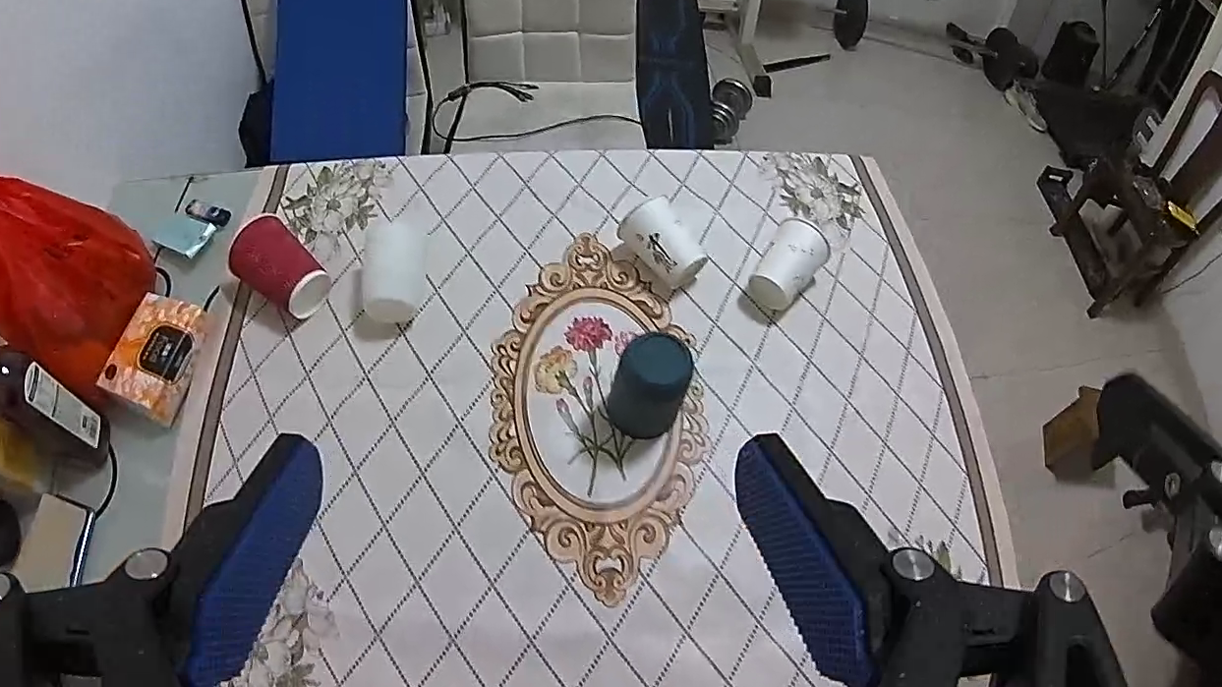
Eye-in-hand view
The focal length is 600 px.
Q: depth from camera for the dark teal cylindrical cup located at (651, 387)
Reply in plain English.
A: Around 47.5 cm.
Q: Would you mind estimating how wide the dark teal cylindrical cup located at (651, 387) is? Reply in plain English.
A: 6.3 cm, roughly.
